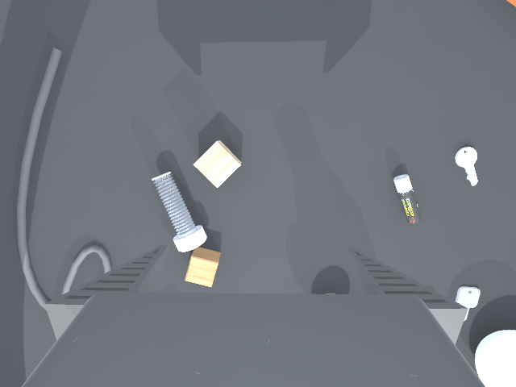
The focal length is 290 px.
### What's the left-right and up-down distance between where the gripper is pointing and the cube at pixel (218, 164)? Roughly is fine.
36 millimetres left / 22 millimetres up

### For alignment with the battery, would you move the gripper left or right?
right

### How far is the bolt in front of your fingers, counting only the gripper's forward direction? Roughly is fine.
approximately 103 millimetres

